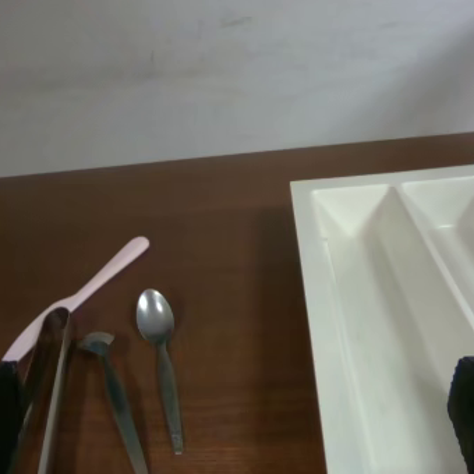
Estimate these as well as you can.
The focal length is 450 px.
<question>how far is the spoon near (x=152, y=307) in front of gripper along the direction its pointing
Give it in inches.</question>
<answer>That'd be 7.9 inches.</answer>
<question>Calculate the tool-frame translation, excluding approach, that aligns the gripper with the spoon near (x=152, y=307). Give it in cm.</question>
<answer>Move the gripper 6.4 centimeters left and 12.8 centimeters down.</answer>
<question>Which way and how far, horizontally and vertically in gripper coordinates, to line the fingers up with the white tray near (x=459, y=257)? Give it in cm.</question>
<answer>Shift 18.5 centimeters right and 12.1 centimeters down.</answer>
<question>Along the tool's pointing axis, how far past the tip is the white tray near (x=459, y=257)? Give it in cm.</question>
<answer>Roughly 26.0 centimeters.</answer>
